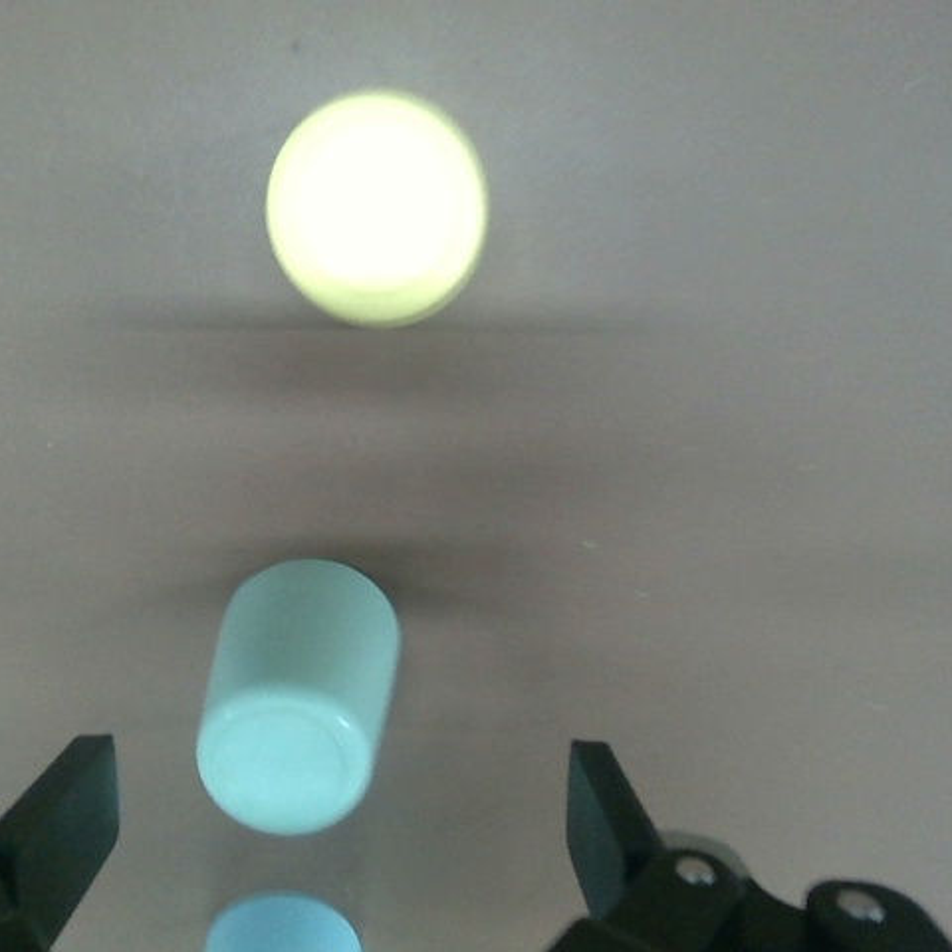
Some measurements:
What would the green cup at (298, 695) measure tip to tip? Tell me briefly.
At its longest, the green cup at (298, 695) measures roughly 10.3 cm.
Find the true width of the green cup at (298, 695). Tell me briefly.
A gripper closing on the green cup at (298, 695) needs an opening of about 6.2 cm.
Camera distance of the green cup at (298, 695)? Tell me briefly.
The green cup at (298, 695) lies at roughly 24.1 cm from the camera.
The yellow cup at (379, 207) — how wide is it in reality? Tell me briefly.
The breadth of the yellow cup at (379, 207) is about 5.8 cm.
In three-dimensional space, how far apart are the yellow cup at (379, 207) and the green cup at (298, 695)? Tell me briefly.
Going straight from the yellow cup at (379, 207) to the green cup at (298, 695) covers 14.7 cm.
